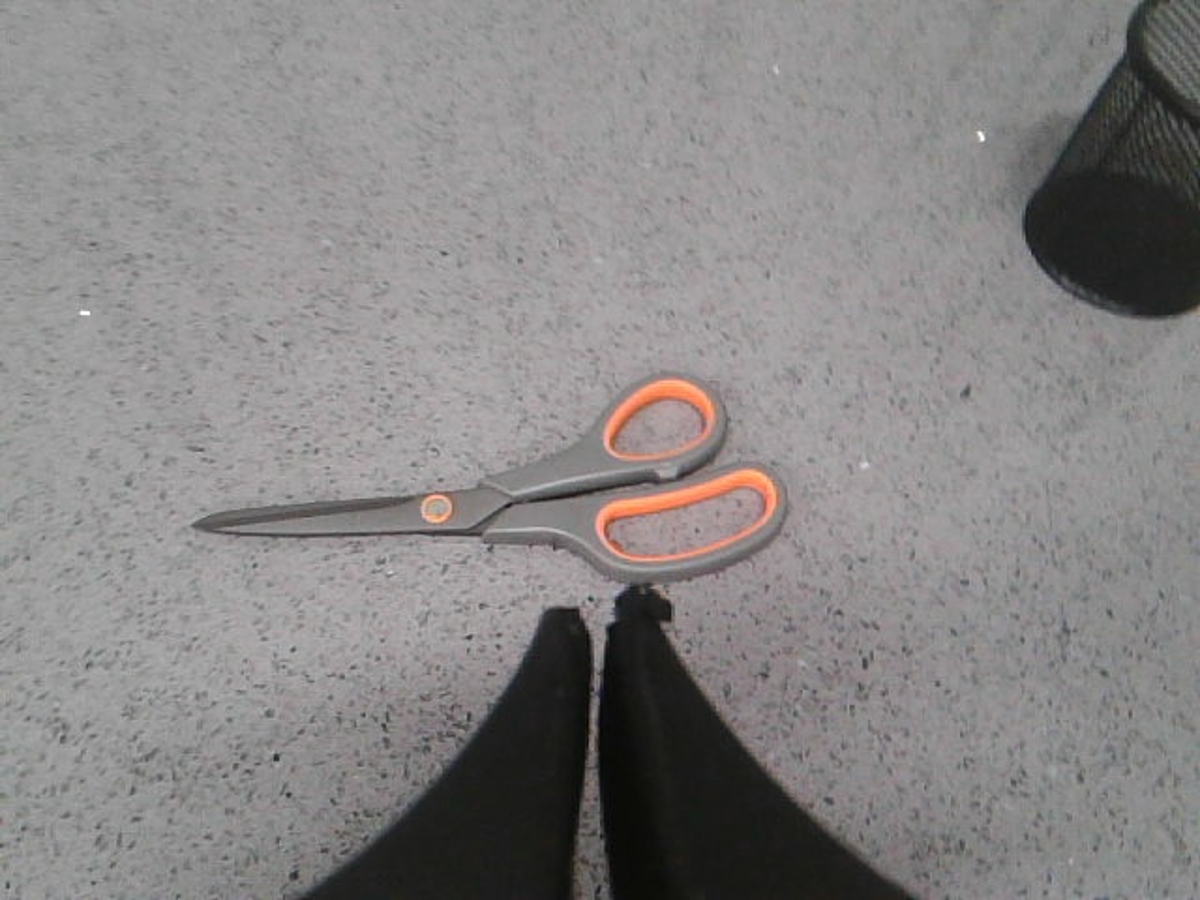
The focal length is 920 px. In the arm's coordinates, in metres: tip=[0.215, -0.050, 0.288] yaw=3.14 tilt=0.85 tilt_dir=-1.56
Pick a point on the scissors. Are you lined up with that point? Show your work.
Scissors: pixel (555, 501)
Going straight down, the gripper lands at: (582, 814)
Gap right in the image: about -0.012 m
Gap up in the image: about 0.100 m
Image right, in the arm's axes = (cos(yaw), sin(yaw)) = (cos(3.14), sin(3.14)) = (-1.000, 0.002)
Image up, in the arm's axes = (-sin(yaw), cos(yaw)) = (-0.002, -1.000)
Move = gap right * image right + gap up * image up = -0.012 * (-1.000, 0.002) + 0.100 * (-0.002, -1.000) = (0.012, -0.100) m
Goal = tip + move = (0.215, -0.050) + (0.012, -0.100) = (0.227, -0.150) m
Distance to move = sqrt(0.012^2 + (-0.100)^2) = 0.101 m
Lined up (within 0.02 m)? 0.101 >= 0.02, so no
